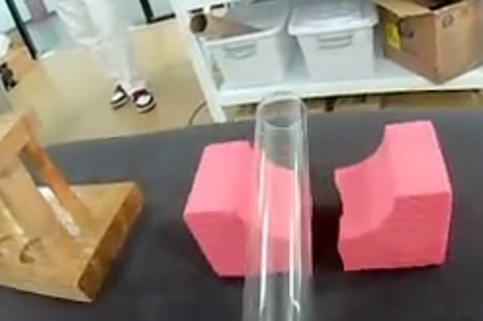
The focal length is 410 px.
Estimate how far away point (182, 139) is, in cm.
25.3
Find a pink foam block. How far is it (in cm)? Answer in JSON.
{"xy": [397, 192], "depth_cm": 12.9}
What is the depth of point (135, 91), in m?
2.062
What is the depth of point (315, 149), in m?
0.218
